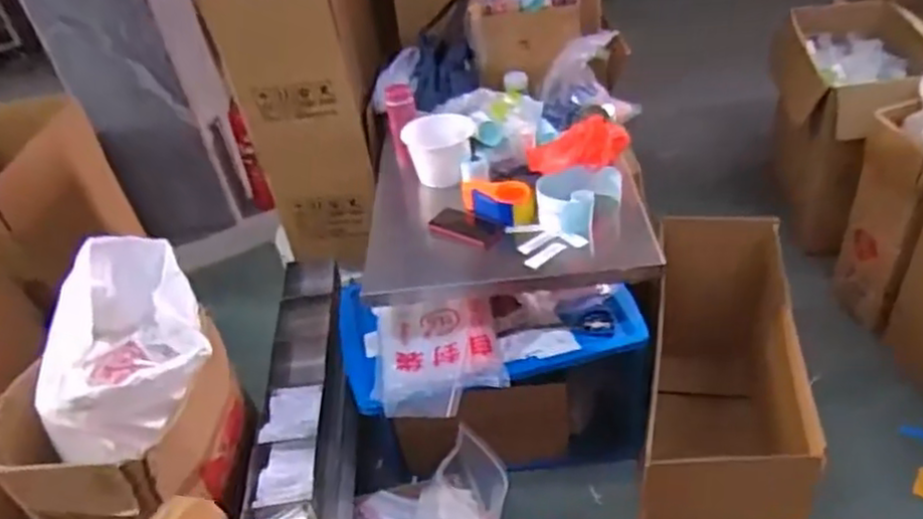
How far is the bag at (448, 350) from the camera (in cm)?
144.8
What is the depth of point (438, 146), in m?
1.57
